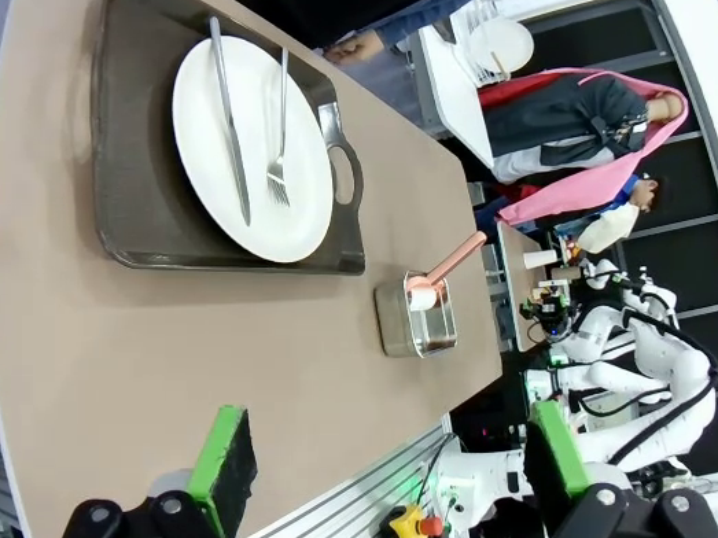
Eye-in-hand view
- farther from lens, the spot at pixel (637, 24) or the spot at pixel (52, 78): spot at pixel (637, 24)
- true distance the spot at pixel (175, 110) to the spot at pixel (58, 266) (mm): 176
- real distance the spot at pixel (442, 239) to the spot at pixel (52, 78) (mm): 834
- the spot at pixel (58, 266) camera depth (mm): 309
- the spot at pixel (442, 239) depth value (mm): 1038
